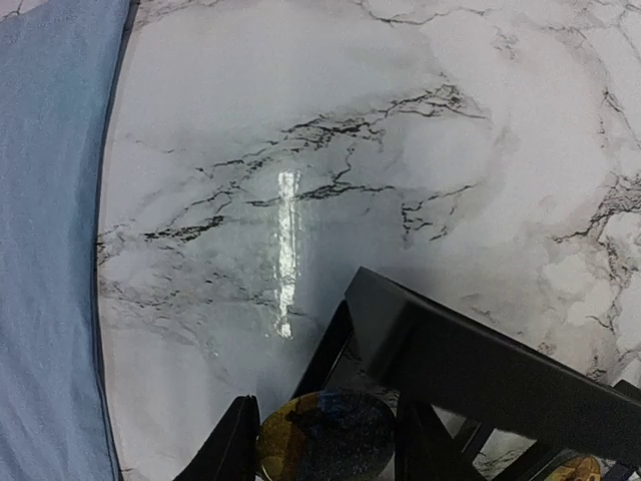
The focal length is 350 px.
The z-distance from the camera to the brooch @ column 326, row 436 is 0.081 meters.
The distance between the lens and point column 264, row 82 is 0.115 meters.
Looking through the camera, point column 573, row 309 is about 0.106 meters away.
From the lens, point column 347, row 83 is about 0.113 meters away.
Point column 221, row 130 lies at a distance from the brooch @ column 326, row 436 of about 0.102 meters.
